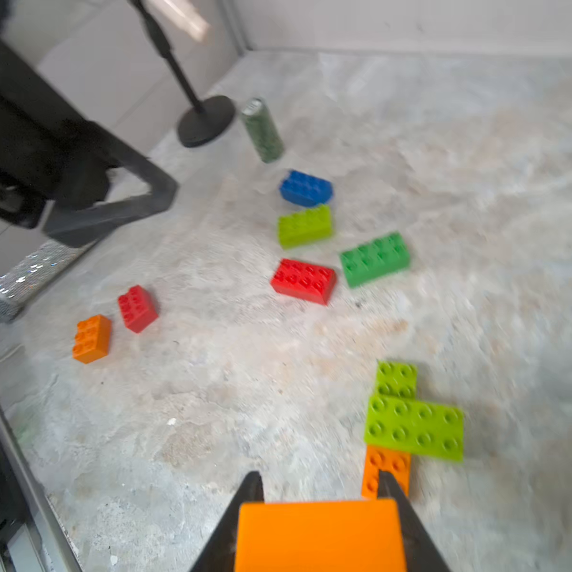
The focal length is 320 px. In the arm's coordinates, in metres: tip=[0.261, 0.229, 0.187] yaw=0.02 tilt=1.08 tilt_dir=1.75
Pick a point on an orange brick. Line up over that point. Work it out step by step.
Orange brick: at (320, 538)
Going straight down, the gripper lands at: (387, 515)
Offset right in the picture ≈ 0.008 m (measured in the arm's xy plane; from this camera angle, the point appears left of the landing spot)
Offset up in the picture ≈ -0.012 m
Picture right, in the arm's axes = (cos(yaw), sin(yaw)) = (cos(0.02), sin(0.02)) = (1.000, 0.020)
Picture up, in the arm's axes = (-sin(yaw), cos(yaw)) = (-0.020, 1.000)
Move = offset right × picture right + offset up × picture up = 0.008 × (1.000, 0.020) + (-0.012) × (-0.020, 1.000) = (0.008, -0.012) m
Target = tip + move = (0.261, 0.229) + (0.008, -0.012) = (0.269, 0.217) m
Length of the move = √(0.008² + (-0.012)²) = 0.014 m
Lined up before the move (within 0.02 m)? 0.014 < 0.02, so yes
